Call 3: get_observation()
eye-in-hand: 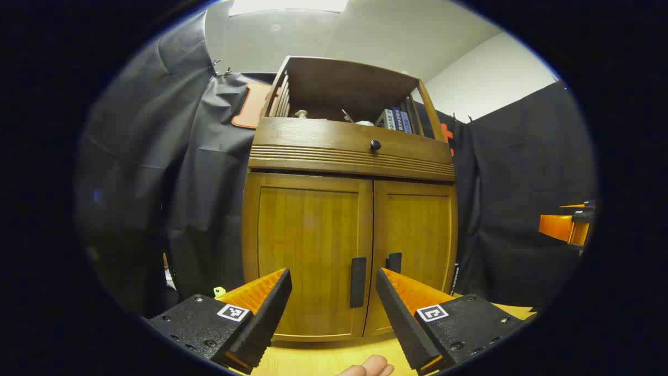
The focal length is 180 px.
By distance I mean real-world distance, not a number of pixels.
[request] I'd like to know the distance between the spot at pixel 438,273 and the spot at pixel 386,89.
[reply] 83.6 cm
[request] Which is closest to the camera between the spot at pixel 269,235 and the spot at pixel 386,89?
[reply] the spot at pixel 269,235
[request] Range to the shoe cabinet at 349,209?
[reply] 35.6 cm
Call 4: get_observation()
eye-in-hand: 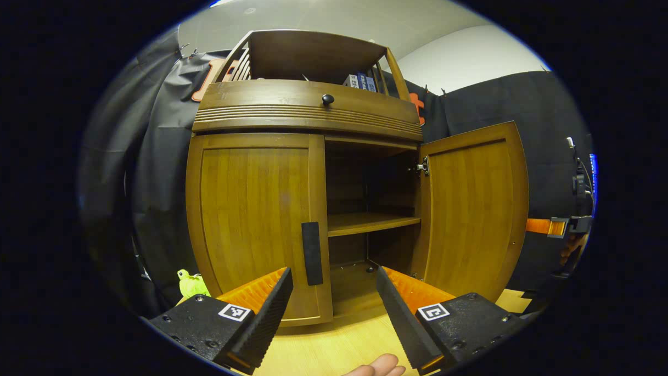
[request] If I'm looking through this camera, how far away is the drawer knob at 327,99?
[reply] 31.8 cm
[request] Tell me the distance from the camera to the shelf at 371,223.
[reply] 38.6 cm
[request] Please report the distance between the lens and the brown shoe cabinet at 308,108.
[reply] 31.9 cm
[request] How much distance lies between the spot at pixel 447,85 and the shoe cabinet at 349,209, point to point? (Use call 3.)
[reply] 223.3 cm
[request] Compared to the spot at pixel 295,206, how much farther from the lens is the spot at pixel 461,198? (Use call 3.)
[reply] 53.7 cm
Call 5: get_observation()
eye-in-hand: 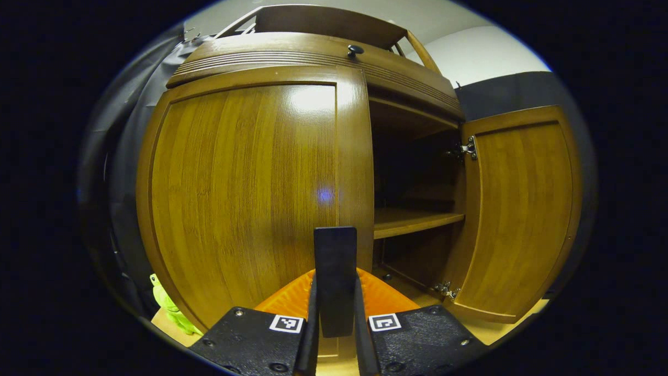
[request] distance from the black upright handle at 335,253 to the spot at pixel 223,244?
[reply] 10.3 cm
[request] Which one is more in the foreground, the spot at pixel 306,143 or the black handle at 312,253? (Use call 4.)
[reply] the black handle at 312,253
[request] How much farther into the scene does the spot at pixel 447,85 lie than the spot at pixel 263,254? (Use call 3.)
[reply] 111.1 cm
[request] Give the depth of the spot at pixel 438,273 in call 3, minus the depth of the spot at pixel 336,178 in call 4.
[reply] -31.5 cm
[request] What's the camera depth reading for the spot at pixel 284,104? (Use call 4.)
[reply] 30.5 cm
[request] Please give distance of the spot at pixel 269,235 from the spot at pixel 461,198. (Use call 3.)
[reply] 107.5 cm
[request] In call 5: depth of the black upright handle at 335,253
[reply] 11.4 cm
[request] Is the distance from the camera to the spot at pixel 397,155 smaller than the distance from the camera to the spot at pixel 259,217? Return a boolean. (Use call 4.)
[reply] false
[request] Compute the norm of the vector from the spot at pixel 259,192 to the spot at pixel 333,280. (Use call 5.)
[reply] 9.9 cm
